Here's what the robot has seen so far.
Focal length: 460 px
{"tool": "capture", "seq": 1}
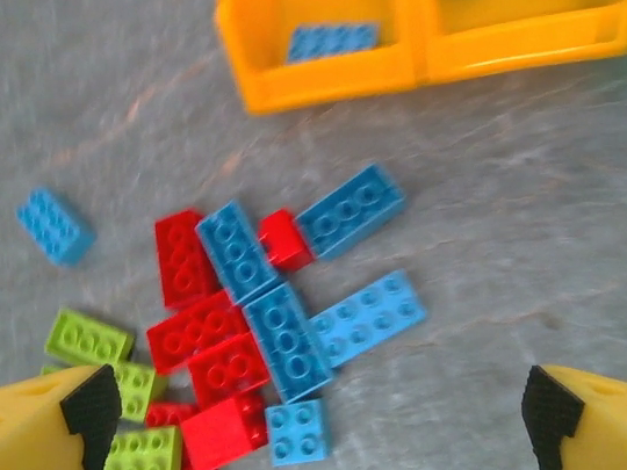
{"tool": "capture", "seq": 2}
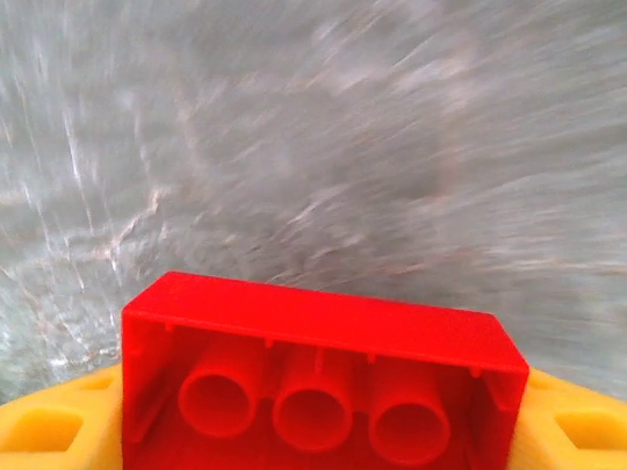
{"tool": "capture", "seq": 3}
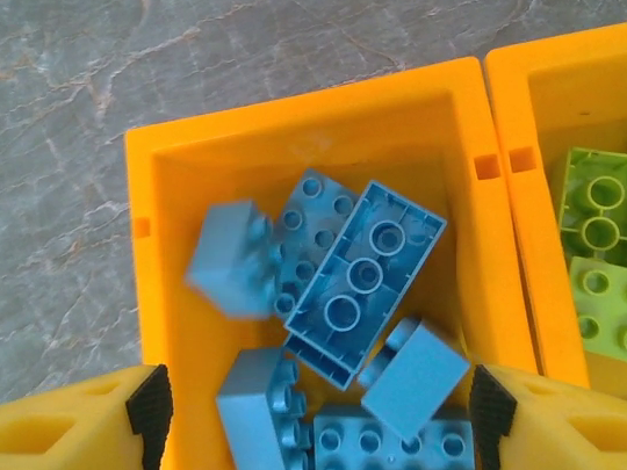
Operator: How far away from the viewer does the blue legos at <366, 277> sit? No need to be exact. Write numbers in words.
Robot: Seventeen centimetres
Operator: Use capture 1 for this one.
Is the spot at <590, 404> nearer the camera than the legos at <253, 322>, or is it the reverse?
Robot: The spot at <590, 404>
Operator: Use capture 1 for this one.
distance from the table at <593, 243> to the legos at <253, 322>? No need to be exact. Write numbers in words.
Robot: Twenty-one centimetres
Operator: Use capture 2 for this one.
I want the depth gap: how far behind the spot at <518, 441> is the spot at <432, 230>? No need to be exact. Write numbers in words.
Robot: Five centimetres
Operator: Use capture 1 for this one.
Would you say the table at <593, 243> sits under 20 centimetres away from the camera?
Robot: No
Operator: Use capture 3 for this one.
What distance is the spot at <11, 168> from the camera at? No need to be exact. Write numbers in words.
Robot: Twenty-six centimetres
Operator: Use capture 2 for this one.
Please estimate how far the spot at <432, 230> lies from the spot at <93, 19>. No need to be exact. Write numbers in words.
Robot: Eleven centimetres
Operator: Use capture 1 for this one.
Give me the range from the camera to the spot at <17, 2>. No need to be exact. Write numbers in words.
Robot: Forty-seven centimetres
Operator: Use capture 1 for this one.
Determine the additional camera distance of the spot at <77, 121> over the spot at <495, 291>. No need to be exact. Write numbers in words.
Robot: Thirteen centimetres
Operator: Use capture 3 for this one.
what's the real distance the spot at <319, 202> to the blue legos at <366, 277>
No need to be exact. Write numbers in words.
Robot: Four centimetres
